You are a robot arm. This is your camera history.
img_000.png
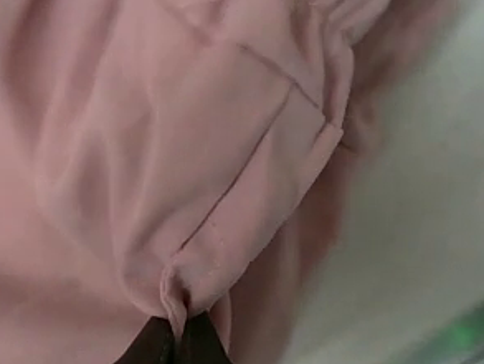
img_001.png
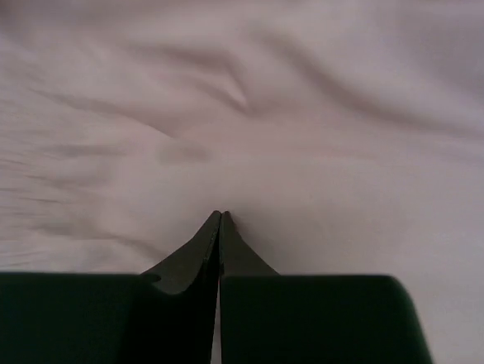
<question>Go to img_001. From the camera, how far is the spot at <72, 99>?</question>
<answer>175 millimeters.</answer>
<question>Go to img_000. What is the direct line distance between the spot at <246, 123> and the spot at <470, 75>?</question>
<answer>65 millimeters.</answer>
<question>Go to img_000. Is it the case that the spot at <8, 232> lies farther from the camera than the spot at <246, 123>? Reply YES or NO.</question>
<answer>YES.</answer>
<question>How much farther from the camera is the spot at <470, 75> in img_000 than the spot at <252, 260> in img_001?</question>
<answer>85 millimeters.</answer>
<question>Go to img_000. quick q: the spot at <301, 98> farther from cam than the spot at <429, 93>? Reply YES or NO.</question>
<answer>NO.</answer>
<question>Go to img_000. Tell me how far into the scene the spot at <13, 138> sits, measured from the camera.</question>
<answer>191 millimeters.</answer>
